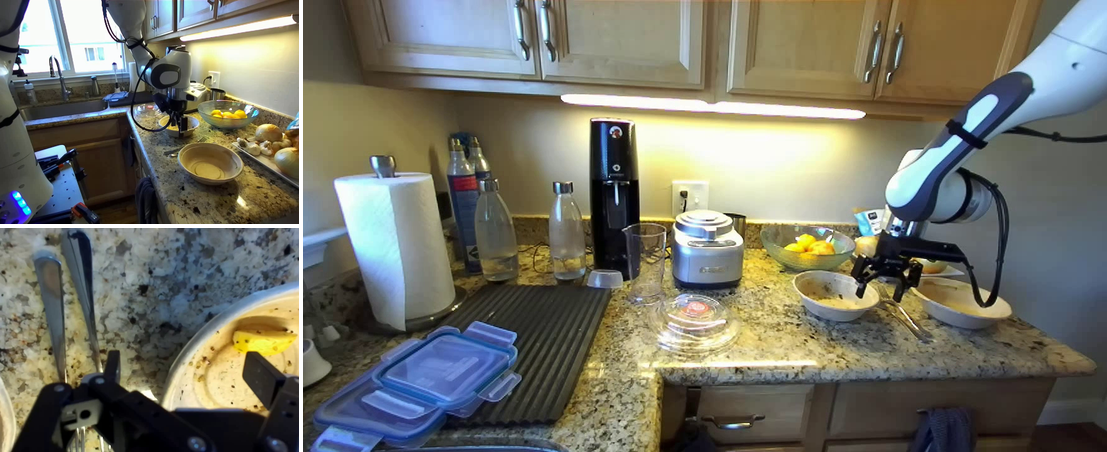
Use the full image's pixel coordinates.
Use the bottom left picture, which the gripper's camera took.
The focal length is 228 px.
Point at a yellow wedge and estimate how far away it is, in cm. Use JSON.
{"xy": [265, 341], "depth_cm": 19.4}
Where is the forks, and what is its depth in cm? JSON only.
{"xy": [51, 296], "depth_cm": 18.8}
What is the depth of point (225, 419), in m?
0.09
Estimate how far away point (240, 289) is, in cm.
20.5
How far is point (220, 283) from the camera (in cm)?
20.1
